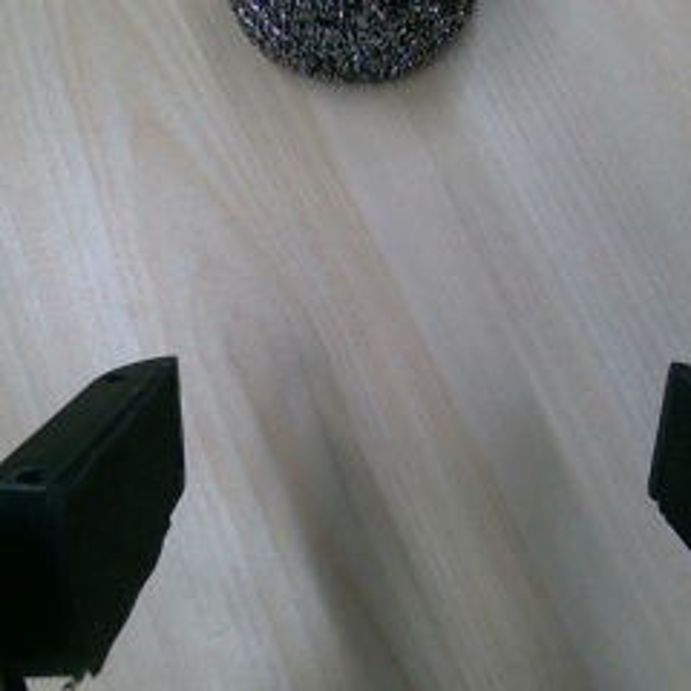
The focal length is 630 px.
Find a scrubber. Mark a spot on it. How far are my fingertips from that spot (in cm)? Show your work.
Where the fingertips would meet: pixel (405, 381), depth ≈ 11.2 cm
Scrubber: pixel (349, 33), depth ≈ 13.0 cm
Forward = object depth - fingertip depth = 13.0 - 11.2 = 1.8 cm
Right of the fingertips ≈ -1.0 cm
Down from the fingertips ≈ -7.1 cm
Straight-line distance = sqrt(forward^2 + right^2 + down^2) = sqrt(1.8^2 + (-1.0)^2 + (-7.1)^2) = 7.4 cm
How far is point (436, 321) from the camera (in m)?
0.135
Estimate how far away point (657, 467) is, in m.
0.092
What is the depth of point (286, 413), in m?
0.134
